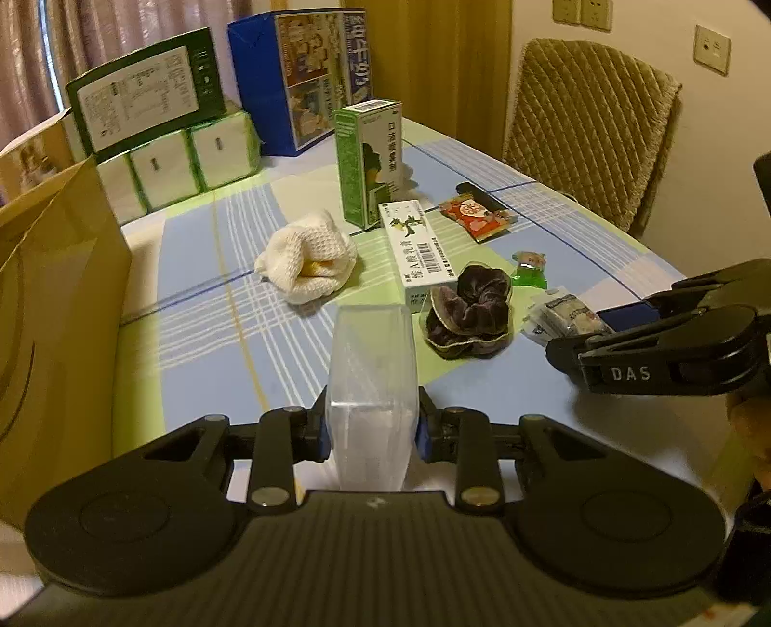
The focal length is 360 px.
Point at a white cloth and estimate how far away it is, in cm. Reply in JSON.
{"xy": [309, 260], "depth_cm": 26.4}
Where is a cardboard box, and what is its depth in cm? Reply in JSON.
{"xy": [301, 66], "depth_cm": 43.6}
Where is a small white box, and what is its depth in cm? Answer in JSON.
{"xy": [424, 266], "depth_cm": 25.9}
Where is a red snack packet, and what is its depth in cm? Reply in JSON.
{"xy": [464, 210], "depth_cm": 33.9}
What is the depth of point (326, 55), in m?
0.477
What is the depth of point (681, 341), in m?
0.102
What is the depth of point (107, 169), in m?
0.346
